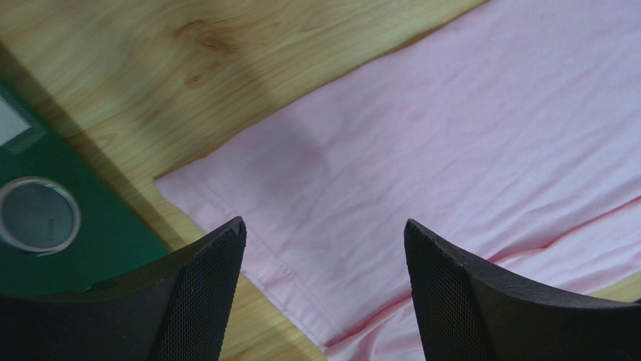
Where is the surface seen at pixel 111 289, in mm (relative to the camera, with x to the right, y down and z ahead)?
(-44, 23, 69)

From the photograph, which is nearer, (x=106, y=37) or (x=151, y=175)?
(x=106, y=37)

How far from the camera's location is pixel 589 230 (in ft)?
0.908

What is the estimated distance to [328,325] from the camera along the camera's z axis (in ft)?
0.908

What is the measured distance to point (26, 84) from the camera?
0.140 metres

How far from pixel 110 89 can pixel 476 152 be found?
207 millimetres

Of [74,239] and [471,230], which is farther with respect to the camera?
[471,230]

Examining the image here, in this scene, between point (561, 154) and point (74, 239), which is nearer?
point (74, 239)

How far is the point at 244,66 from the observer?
6.07 inches

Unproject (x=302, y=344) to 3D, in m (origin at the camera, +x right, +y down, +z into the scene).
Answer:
(-0.016, 0.144, 0.284)

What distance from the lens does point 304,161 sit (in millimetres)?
187

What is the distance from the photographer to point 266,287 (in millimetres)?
236

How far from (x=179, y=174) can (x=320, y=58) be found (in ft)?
0.315

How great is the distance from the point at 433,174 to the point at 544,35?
0.318 ft

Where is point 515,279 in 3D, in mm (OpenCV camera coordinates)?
(50, 25, 81)

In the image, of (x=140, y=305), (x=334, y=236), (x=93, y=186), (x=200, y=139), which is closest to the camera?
(x=140, y=305)

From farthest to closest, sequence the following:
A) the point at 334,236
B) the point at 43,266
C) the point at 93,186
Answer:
the point at 334,236, the point at 93,186, the point at 43,266

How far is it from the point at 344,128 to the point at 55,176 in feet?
0.436

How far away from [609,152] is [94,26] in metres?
0.320

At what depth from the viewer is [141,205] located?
181 mm

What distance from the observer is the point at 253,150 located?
176mm

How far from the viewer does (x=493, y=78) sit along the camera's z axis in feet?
0.603

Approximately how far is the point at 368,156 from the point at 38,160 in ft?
0.507
